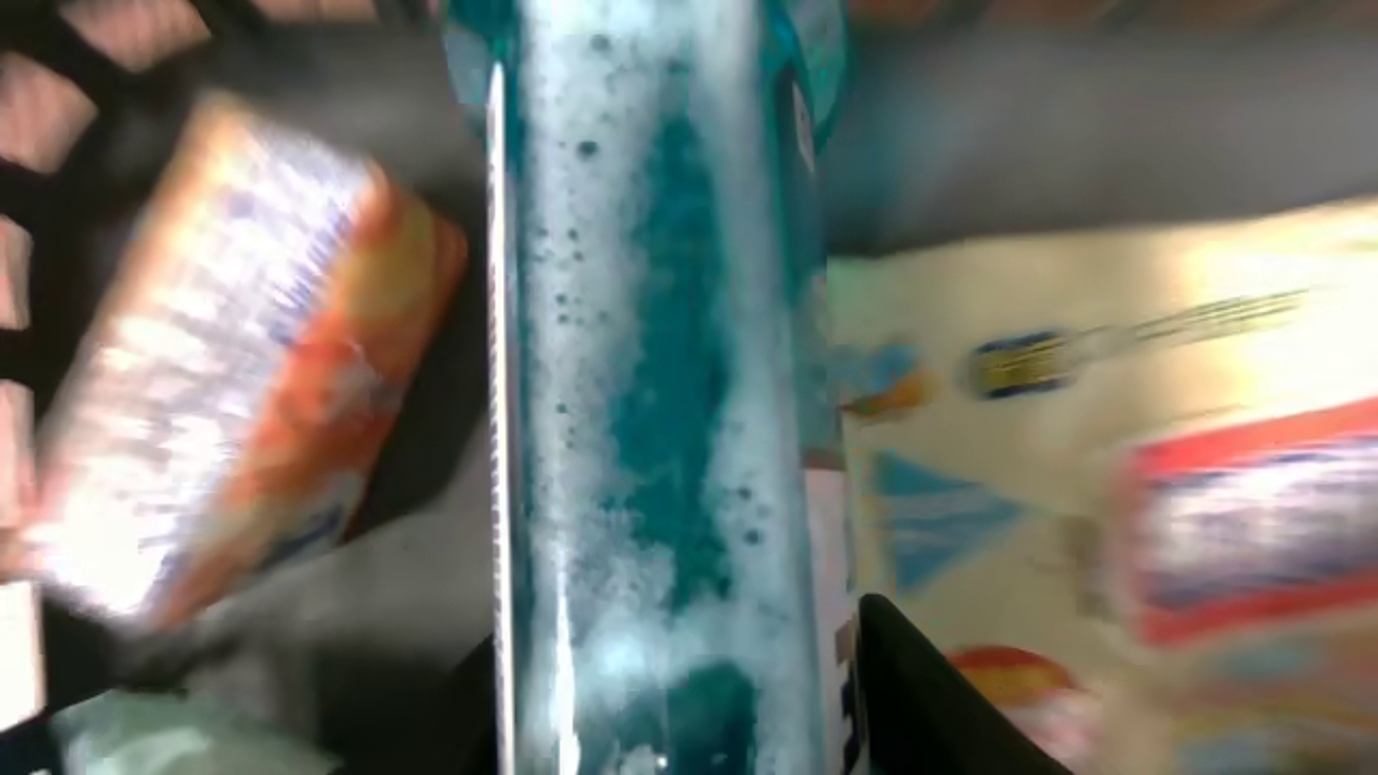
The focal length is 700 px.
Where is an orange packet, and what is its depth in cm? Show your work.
Position in the image: (218, 367)
Edge pixels: (127, 627), (344, 151)
Apparent size = √((344 − 127)² + (627 − 151)²) = 523 px
Real size ≈ 7.4 cm
Depth = focal length × real size / apparent size = 700 × 7.4 / 523 = 9.9 cm
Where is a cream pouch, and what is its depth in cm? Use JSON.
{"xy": [1120, 433], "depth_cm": 13.3}
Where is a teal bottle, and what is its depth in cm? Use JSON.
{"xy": [649, 388], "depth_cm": 6.3}
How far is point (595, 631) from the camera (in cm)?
6.0
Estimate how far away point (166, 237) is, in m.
0.10
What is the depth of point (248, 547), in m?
0.10
